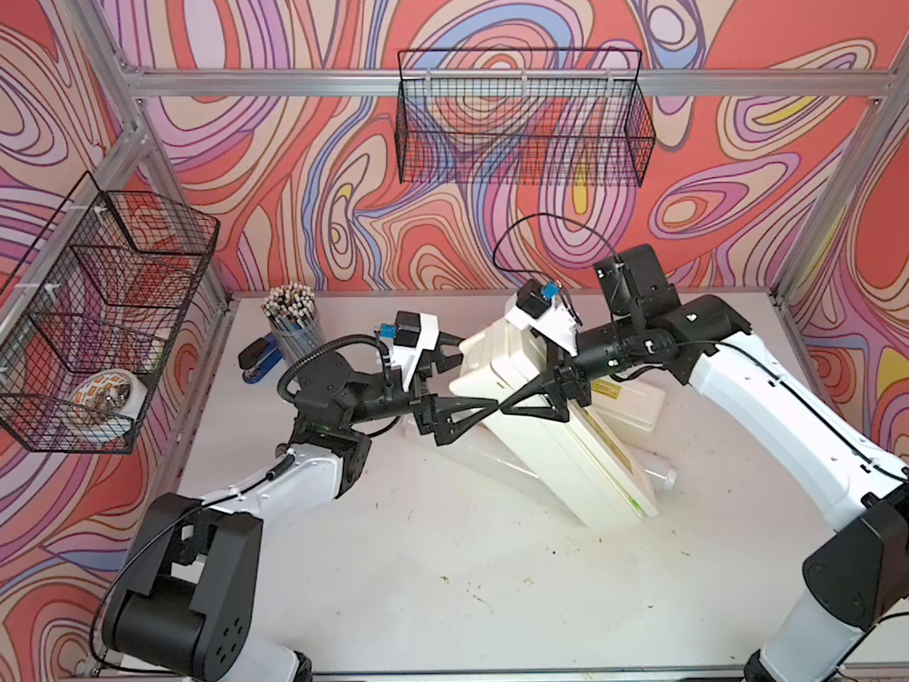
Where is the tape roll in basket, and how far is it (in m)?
(117, 392), 0.743 m
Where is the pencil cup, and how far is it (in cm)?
(290, 310), 95.0 cm
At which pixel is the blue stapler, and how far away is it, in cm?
(255, 356), 106.6 cm
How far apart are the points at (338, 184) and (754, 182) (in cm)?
75.9
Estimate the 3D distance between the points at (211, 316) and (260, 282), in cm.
12.6
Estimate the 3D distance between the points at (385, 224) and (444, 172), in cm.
16.3
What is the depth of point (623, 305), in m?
0.633
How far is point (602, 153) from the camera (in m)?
1.033
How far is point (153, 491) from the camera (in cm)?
100.3
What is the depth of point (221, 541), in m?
0.457
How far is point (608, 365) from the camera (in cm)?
65.3
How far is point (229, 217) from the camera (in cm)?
111.5
